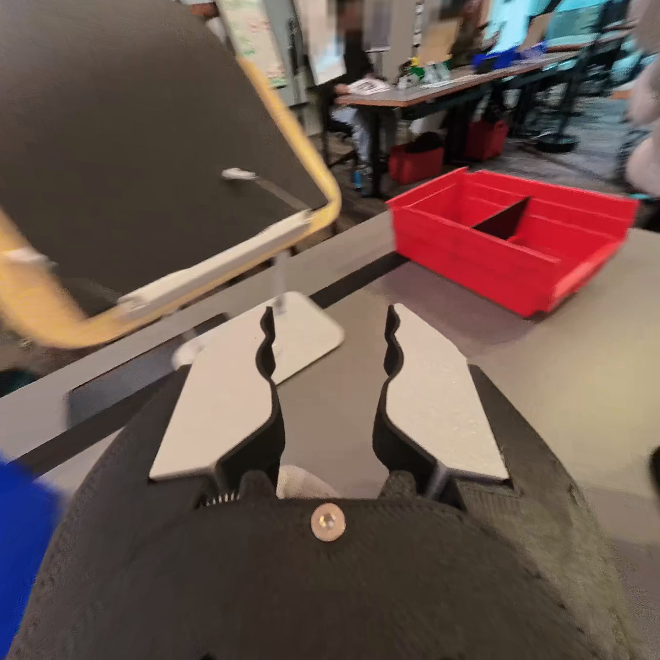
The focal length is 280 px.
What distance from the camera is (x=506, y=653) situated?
36 mm

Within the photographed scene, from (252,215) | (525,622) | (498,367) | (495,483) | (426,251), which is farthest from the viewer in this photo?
(426,251)

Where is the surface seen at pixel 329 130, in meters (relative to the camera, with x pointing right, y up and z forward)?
(-0.009, 2.024, 2.803)

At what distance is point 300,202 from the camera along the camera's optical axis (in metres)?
0.33

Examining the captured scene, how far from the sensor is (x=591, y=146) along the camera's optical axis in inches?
112.16

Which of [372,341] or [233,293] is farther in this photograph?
[233,293]

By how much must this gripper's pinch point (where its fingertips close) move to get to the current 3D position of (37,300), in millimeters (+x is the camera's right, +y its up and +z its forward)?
(-233, 13, 79)

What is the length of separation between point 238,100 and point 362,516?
0.42m

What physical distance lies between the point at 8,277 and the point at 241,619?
12.11 inches

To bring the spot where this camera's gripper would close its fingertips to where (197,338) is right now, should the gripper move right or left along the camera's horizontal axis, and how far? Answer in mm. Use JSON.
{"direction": "left", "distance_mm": 215}

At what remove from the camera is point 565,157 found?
273.4 cm

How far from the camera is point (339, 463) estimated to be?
0.964 ft

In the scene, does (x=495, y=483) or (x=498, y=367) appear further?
(x=498, y=367)

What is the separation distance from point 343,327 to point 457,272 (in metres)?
0.21

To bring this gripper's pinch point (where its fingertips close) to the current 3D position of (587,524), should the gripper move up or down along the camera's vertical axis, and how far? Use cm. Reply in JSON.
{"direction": "down", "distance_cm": 4.7}

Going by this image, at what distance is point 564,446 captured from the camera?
0.28m

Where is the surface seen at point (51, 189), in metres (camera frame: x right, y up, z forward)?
(-0.234, 0.118, 0.233)

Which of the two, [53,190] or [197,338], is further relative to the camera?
[197,338]

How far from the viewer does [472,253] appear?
16.06 inches

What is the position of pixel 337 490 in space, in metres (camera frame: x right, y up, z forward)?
(0.008, -0.160, 0.276)

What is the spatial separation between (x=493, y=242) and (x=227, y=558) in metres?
0.43

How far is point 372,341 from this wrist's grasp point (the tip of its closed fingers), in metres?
0.27

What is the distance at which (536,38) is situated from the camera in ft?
8.05

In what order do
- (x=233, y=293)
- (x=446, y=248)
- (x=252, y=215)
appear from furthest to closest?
(x=233, y=293)
(x=446, y=248)
(x=252, y=215)

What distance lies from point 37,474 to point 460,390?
1.568ft

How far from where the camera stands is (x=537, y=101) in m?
3.37

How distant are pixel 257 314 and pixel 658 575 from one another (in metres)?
0.35
